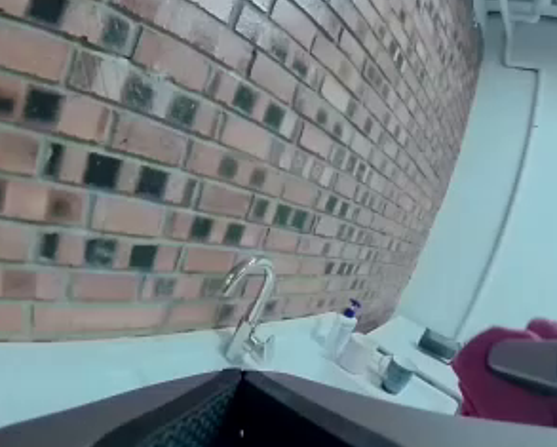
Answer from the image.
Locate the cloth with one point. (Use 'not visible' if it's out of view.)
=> (487, 387)
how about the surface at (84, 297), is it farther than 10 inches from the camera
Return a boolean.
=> true
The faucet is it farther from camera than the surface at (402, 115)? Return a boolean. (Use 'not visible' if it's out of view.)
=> false
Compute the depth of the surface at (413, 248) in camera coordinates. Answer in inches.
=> 58.9 inches
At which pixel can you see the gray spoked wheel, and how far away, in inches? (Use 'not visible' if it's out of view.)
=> not visible
